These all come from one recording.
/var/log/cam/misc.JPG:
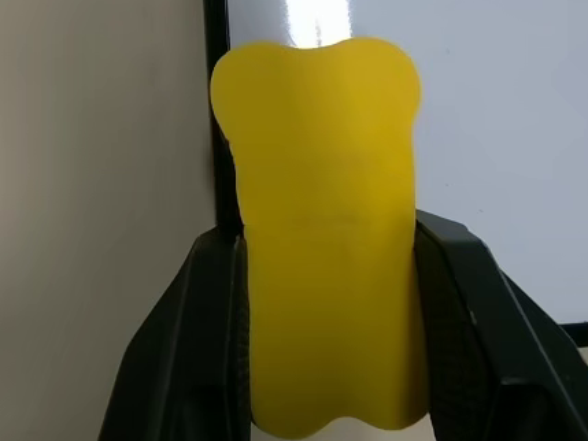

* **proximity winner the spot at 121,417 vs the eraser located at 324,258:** the spot at 121,417
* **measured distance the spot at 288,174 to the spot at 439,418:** 4.2 centimeters
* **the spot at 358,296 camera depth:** 8.5 centimeters
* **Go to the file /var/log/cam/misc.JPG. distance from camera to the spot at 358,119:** 8.7 centimeters
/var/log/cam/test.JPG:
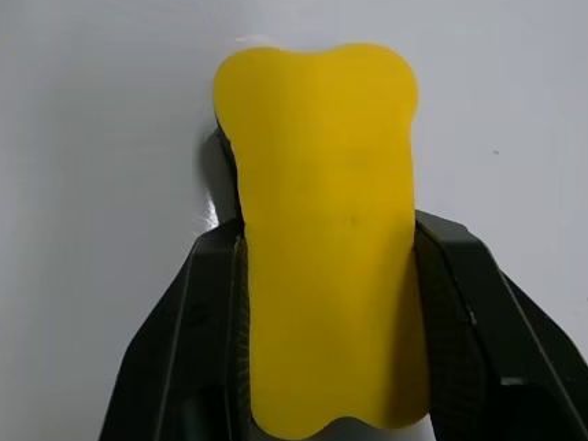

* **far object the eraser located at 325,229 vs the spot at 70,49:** the spot at 70,49
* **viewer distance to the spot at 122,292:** 10.0 centimeters
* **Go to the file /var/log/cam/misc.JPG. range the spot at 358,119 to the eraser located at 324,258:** 2.3 centimeters
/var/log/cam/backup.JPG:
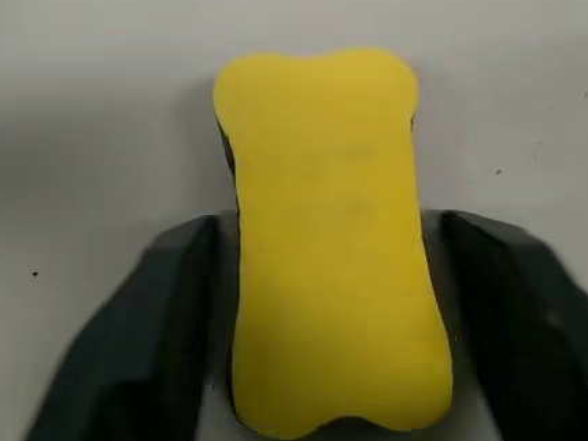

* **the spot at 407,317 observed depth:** 8.5 centimeters
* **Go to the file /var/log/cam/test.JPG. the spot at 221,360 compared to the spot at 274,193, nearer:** the spot at 221,360
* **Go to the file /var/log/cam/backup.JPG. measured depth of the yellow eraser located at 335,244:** 8.9 centimeters
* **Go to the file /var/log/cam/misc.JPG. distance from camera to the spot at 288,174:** 8.6 centimeters
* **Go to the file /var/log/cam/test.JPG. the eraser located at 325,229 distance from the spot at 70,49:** 6.7 centimeters
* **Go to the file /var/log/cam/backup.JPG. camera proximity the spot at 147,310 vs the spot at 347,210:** the spot at 147,310
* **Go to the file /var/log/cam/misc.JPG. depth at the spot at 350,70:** 8.8 centimeters
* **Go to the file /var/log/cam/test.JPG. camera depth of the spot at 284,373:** 8.6 centimeters
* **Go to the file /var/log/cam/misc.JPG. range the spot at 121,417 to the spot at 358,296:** 3.9 centimeters
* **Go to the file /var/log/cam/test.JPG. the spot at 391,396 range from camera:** 8.6 centimeters
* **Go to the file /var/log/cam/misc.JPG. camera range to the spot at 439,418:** 7.9 centimeters
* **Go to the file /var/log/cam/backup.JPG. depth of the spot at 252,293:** 8.7 centimeters
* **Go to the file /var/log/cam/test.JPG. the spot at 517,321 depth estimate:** 7.0 centimeters
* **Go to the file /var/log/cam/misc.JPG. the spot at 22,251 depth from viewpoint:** 10.2 centimeters
